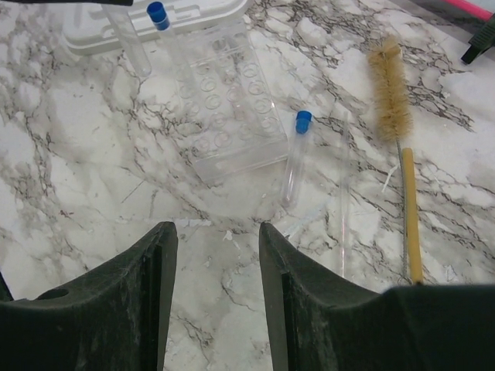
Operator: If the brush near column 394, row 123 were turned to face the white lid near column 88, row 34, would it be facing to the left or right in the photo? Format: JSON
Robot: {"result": "left"}
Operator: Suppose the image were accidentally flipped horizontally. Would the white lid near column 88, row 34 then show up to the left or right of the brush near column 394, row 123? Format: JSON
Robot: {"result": "right"}
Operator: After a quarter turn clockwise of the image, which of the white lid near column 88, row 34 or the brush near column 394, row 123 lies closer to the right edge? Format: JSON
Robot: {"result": "the white lid"}
